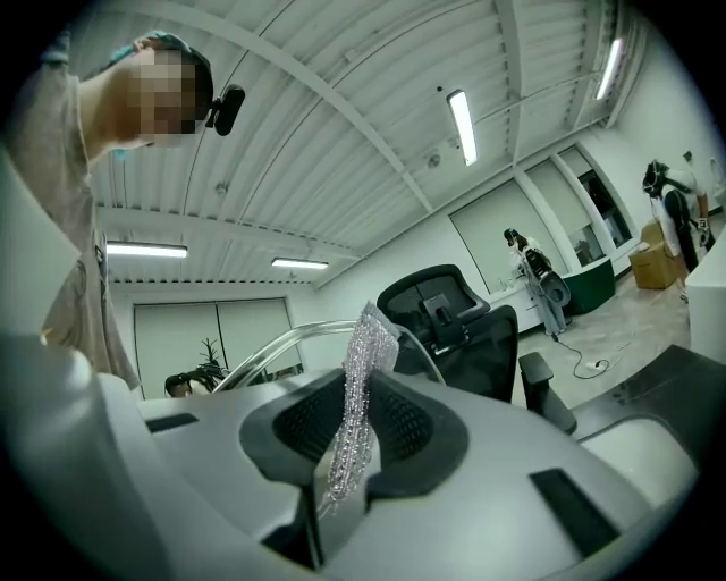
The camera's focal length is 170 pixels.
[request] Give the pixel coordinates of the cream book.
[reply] I don't see any cream book in this image.
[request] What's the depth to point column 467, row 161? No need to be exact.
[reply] The depth is 6 feet.
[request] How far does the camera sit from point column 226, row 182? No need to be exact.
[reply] Its depth is about 4 feet.
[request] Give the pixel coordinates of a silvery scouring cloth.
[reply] column 366, row 352
